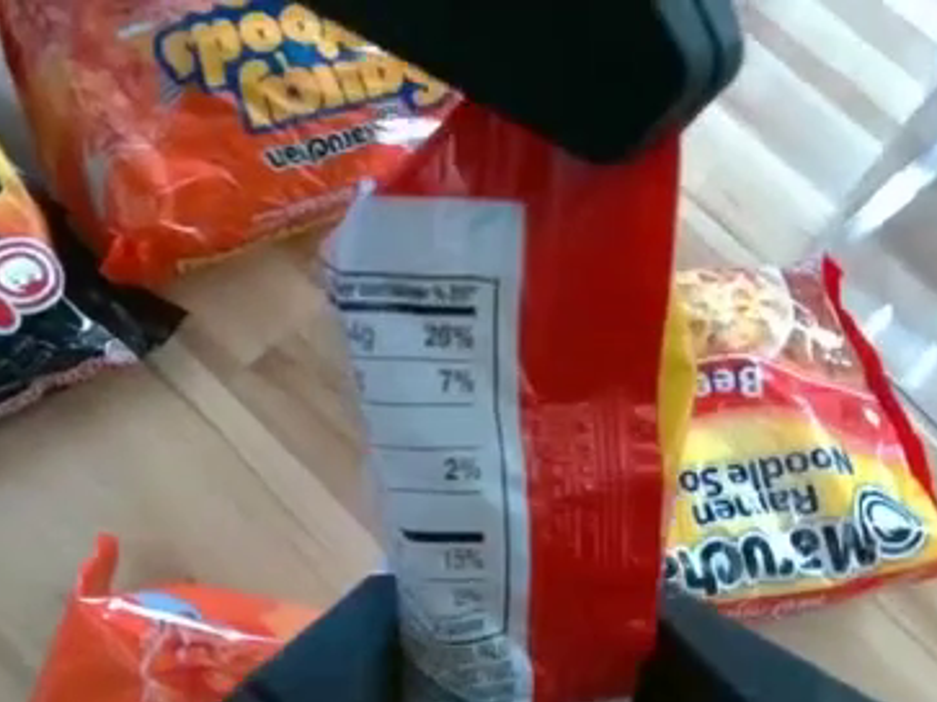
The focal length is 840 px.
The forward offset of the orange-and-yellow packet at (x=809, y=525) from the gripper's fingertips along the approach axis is 11.7 centimeters.
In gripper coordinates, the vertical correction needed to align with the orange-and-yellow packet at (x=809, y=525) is 4.2 centimeters down.
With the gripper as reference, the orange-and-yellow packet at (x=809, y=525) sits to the right.
